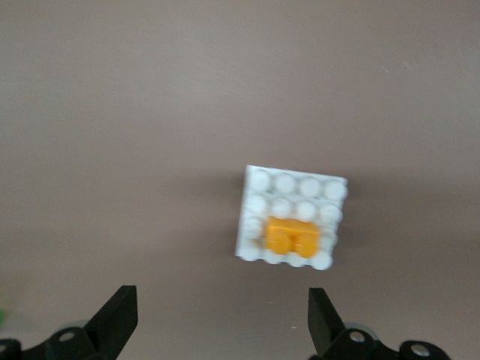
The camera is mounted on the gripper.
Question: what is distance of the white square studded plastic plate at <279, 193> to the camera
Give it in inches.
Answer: 14.8in from the camera.

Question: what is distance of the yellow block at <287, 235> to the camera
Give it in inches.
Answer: 13.8in from the camera.

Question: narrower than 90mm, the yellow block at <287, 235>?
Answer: Yes.

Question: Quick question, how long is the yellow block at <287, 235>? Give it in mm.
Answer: Looks like 64mm.

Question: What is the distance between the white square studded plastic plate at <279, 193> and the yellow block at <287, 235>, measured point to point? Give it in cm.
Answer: That's roughly 5.7cm.

